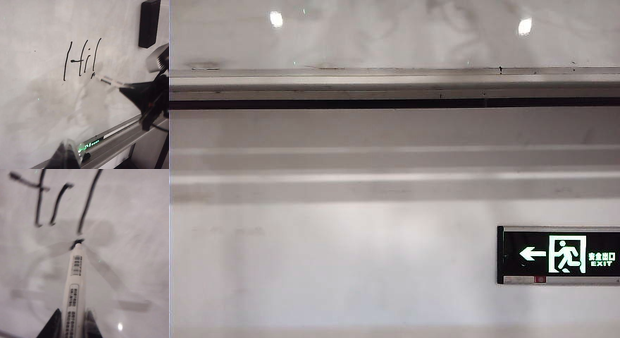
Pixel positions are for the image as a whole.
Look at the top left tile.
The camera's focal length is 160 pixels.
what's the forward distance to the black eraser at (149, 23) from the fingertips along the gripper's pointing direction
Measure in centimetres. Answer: 38
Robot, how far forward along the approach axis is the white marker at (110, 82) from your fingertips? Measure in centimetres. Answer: 26
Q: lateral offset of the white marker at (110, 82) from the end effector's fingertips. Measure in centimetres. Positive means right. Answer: 8
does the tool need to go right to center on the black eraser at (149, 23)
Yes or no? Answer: Yes
